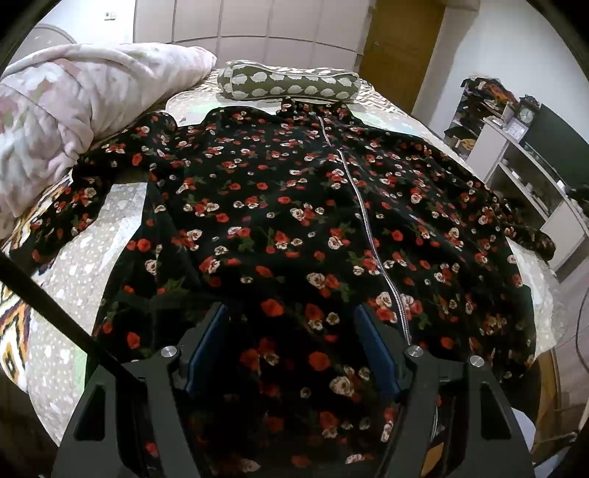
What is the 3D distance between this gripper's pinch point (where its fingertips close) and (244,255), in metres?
0.07

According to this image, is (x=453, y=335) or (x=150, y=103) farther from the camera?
(x=150, y=103)

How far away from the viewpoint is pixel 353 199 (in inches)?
9.77

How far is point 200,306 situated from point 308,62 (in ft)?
7.50

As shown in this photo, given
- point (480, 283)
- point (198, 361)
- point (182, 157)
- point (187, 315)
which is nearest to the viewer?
point (198, 361)

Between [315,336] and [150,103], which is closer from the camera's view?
[315,336]

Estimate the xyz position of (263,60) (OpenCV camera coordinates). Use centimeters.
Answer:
(-26.7, -168.6, 152.6)

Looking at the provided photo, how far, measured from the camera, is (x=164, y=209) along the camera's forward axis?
0.18m

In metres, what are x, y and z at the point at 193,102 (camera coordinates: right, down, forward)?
(-0.269, -0.393, 0.484)

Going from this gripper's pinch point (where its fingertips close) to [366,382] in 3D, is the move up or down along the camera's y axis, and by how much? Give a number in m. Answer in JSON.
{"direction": "down", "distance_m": 0.058}

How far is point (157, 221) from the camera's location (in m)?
0.17

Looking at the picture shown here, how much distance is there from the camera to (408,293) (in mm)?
180

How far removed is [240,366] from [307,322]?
0.06 meters

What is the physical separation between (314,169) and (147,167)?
208mm

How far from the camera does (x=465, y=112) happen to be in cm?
148.0

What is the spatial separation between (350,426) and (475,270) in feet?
0.72

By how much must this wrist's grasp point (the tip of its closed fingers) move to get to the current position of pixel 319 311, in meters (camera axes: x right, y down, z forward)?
(0.020, 0.013, 0.031)

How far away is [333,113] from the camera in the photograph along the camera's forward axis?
45.2 cm

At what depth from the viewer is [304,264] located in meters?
0.19

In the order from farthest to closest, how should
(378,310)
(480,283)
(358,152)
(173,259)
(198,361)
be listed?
(358,152)
(480,283)
(378,310)
(173,259)
(198,361)

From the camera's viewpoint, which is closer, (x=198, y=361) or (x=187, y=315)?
(x=198, y=361)

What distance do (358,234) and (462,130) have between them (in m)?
2.44

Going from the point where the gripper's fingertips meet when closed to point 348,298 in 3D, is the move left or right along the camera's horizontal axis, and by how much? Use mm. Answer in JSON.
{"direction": "right", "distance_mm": 45}

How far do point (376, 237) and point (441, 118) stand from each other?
310.1 centimetres

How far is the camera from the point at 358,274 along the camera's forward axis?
7.41 inches

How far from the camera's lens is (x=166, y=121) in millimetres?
300

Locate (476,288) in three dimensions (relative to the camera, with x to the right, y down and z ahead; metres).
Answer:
(0.208, 0.048, 0.191)
